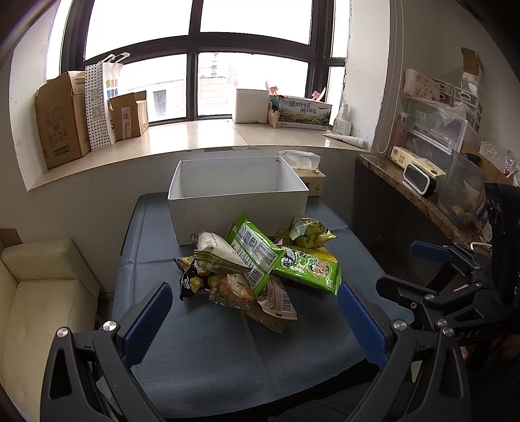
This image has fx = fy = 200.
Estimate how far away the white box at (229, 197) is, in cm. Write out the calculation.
Real size: about 28.1 cm
Edge pixels: (168, 204), (308, 190)
Size in the image = sqrt((308 - 168)^2 + (204 - 190)^2) = 141 px
Distance from the camera = focal length * real size / size in the image = 200 * 28.1 / 141 = 39.9 cm
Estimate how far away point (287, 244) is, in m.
0.416
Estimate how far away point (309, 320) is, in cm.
30.9
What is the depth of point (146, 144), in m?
0.611
